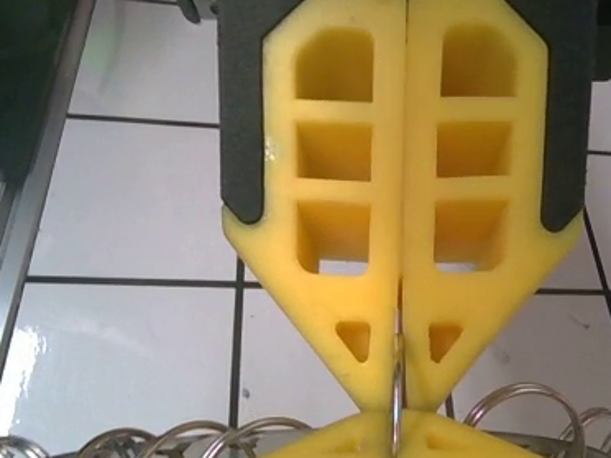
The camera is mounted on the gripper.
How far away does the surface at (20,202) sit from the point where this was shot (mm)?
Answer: Approximately 339 mm.
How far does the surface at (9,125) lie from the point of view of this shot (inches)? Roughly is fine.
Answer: Approximately 14 in.
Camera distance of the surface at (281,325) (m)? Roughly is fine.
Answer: Approximately 0.32 m.
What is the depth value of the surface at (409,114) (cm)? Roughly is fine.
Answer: Approximately 9 cm.
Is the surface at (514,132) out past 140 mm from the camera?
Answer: Nope.
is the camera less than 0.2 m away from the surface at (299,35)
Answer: Yep.
